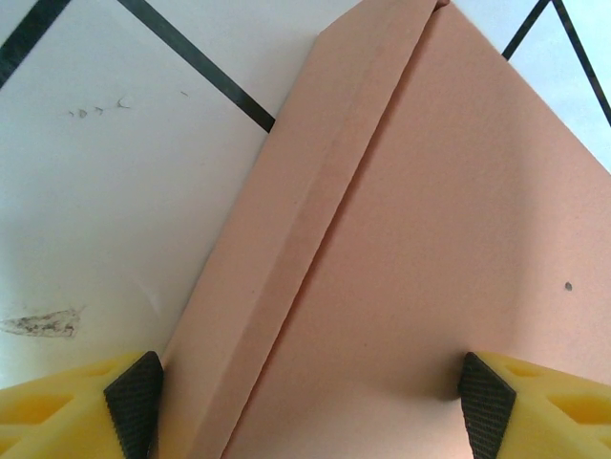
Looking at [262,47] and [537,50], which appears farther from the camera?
[537,50]

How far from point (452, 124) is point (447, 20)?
0.020 meters

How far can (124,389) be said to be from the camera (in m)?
0.077

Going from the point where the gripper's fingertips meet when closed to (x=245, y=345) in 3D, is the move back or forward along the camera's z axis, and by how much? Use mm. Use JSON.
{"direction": "back", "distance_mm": 28}

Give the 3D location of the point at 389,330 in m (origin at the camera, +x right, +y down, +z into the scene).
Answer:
(0.019, 0.021, 0.081)

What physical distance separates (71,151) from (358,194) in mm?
63

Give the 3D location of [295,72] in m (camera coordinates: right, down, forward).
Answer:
(-0.002, -0.041, 0.097)

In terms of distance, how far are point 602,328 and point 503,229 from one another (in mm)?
62

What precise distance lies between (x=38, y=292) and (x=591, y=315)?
5.98 inches

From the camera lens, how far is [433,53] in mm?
72

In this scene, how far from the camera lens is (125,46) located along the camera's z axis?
0.081 m

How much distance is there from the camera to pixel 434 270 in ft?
0.274

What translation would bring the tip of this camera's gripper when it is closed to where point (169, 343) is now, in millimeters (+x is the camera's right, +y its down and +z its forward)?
(-37, -5, 5)

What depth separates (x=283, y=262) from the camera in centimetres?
6.6

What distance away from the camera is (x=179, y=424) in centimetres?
7.4

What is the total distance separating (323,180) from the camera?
0.067 metres

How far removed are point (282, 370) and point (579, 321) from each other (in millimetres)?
96

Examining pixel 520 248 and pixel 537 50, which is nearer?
pixel 520 248

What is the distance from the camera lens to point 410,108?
72mm

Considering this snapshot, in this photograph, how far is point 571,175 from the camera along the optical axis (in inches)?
3.96

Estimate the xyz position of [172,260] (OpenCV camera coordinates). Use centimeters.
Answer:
(-3.3, 0.7, 9.6)

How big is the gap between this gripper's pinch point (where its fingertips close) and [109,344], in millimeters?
51

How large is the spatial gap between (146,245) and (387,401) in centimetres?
6.8

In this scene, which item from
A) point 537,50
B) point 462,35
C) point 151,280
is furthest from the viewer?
point 537,50

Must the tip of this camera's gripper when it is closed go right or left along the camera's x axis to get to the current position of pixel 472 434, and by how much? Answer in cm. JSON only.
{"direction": "right", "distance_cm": 3.8}

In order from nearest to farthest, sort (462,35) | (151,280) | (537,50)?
1. (462,35)
2. (151,280)
3. (537,50)

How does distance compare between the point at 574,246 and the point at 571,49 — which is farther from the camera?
the point at 571,49
